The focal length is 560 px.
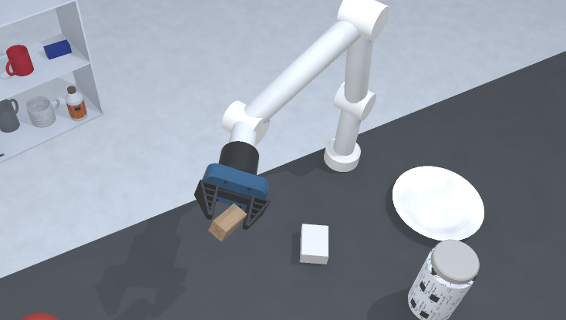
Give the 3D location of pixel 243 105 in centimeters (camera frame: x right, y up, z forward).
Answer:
(-6.3, 8.6, 87.9)

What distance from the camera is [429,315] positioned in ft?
2.837

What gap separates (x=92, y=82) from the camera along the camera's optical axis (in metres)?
2.080

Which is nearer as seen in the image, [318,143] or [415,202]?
[415,202]

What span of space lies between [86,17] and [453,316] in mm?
2246

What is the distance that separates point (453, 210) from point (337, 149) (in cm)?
24.4

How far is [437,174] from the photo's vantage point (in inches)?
42.32

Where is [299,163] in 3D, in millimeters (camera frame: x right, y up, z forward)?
(32, -6, 1087)

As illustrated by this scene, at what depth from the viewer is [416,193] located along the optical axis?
3.459 ft

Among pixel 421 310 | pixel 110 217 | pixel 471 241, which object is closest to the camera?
pixel 421 310

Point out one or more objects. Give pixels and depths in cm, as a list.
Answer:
- block (227,222): 72.9 cm
- jar (443,281): 79.4 cm
- box (314,244): 93.7 cm
- plate (438,203): 104.2 cm

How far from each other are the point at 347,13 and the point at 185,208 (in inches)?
17.71

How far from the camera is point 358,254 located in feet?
3.154

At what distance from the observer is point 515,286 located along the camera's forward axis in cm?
94.3

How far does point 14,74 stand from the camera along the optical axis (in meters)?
1.885

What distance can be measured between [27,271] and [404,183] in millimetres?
672

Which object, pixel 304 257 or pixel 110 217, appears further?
pixel 110 217

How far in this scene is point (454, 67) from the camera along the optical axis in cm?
254.7
